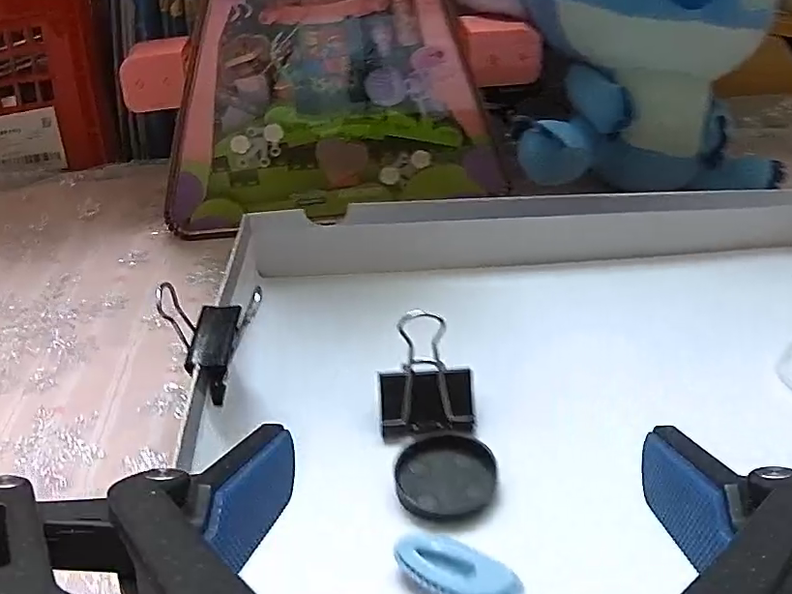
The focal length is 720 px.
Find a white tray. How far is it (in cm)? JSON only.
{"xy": [603, 318], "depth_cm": 31.1}
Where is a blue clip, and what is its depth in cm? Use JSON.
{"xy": [454, 572], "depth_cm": 19.3}
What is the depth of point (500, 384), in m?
0.276
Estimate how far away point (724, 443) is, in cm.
24.9
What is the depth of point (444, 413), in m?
0.249
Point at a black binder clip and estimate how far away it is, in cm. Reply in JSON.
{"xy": [426, 397], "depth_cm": 25.1}
